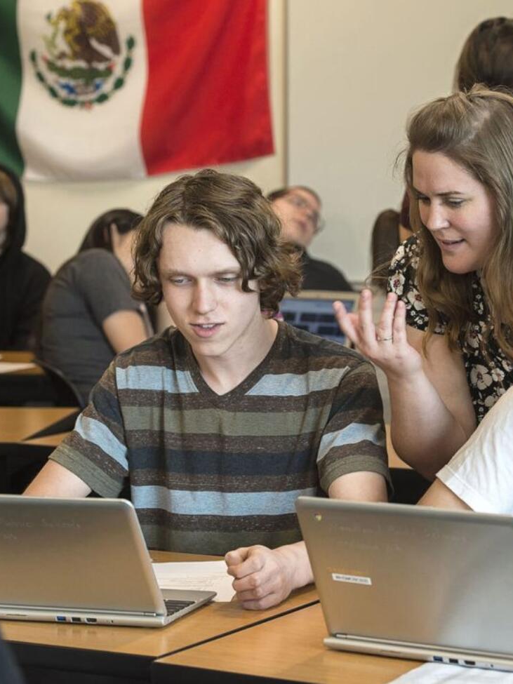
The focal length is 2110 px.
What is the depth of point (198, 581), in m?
2.96
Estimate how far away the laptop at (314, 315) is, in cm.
528.0
